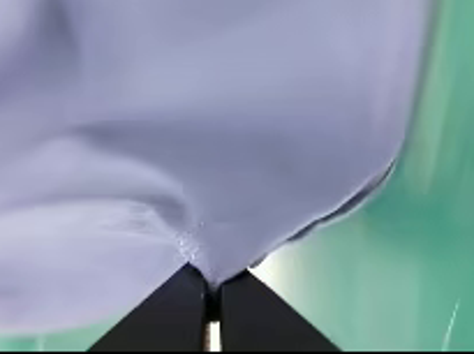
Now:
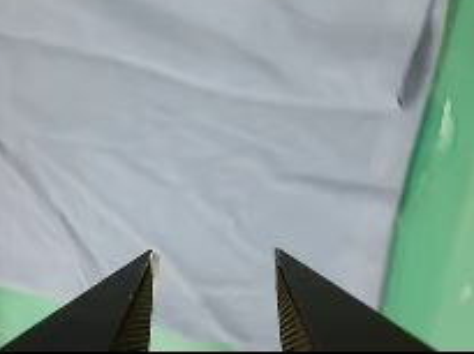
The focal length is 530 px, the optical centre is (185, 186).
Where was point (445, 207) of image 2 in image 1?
out of view
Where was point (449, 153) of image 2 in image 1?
out of view
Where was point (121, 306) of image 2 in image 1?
on the gripper
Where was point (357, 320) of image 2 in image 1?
on the gripper
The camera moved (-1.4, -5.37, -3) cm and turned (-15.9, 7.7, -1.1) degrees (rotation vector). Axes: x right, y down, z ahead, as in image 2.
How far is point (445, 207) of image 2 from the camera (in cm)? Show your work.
Same point in image 1: out of view, so can't triangulate
Depth by eye ≈ 32.8 cm
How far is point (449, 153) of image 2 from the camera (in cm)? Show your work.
Same point in image 1: out of view, so can't triangulate
Depth by eye ≈ 31.8 cm
